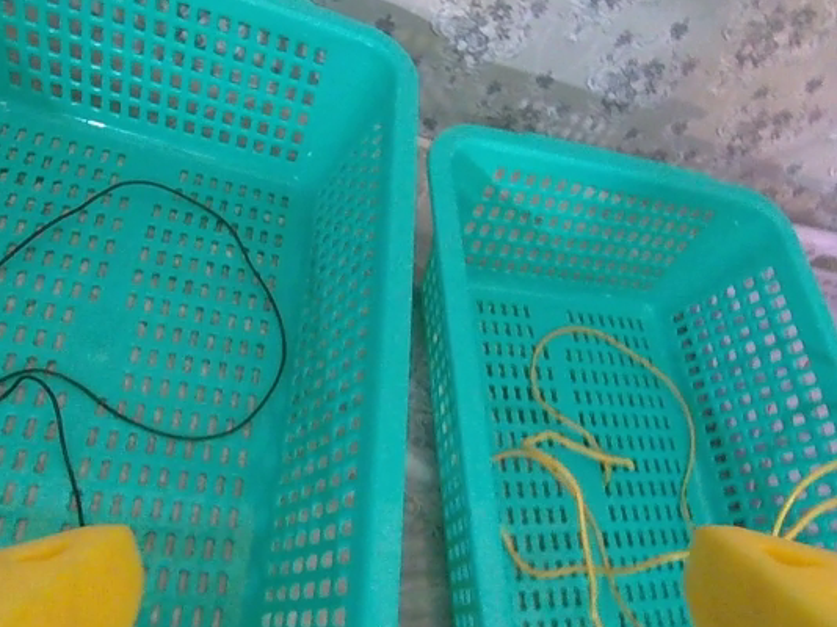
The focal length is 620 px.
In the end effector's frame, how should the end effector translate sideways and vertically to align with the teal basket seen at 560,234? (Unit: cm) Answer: 10 centimeters to the right / 4 centimeters down.
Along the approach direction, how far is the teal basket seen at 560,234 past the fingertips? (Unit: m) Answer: Approximately 0.32 meters.
